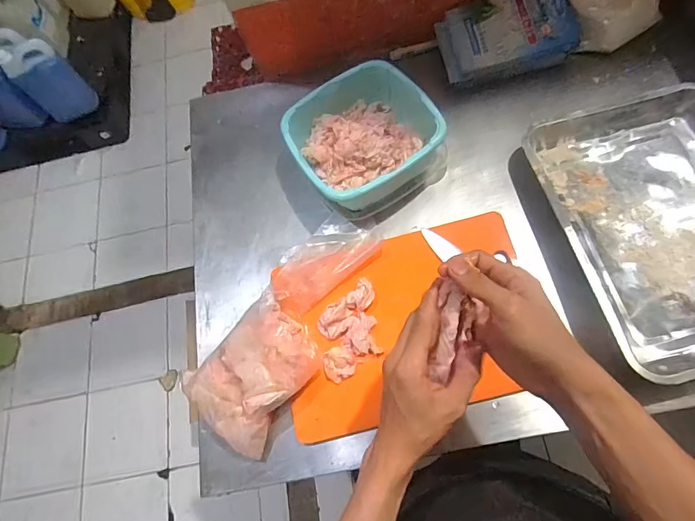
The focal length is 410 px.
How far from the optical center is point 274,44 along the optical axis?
69.3 centimetres

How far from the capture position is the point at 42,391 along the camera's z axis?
1.588 metres

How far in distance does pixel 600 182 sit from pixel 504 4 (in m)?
0.324

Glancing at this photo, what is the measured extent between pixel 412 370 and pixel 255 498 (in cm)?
122.7

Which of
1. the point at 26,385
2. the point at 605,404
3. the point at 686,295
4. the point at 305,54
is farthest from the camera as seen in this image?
the point at 26,385

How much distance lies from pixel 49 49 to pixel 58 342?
44.26 inches

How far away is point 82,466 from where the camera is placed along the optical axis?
1.480 m

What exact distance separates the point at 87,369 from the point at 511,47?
1742mm

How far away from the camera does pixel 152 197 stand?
1.837 m

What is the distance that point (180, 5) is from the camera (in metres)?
2.114

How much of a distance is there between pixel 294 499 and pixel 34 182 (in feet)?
5.590

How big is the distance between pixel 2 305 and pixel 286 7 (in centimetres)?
181.1

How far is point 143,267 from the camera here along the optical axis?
69.43 inches

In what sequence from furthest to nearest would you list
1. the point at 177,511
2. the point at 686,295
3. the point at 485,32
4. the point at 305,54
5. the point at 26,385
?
the point at 26,385 → the point at 177,511 → the point at 305,54 → the point at 485,32 → the point at 686,295

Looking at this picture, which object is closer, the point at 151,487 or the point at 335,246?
the point at 335,246

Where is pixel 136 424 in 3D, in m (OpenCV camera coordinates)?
(-0.727, 0.570, 1.473)

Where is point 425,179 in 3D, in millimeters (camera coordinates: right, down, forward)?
(123, -126, 635)

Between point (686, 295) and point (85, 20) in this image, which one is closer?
point (686, 295)

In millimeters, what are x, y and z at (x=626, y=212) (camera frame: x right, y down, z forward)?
(405, -69, 572)

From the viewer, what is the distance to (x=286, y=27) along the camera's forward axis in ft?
2.208

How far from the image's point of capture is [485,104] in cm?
71.3

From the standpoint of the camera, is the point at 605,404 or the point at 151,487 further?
the point at 151,487

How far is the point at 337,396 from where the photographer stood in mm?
546
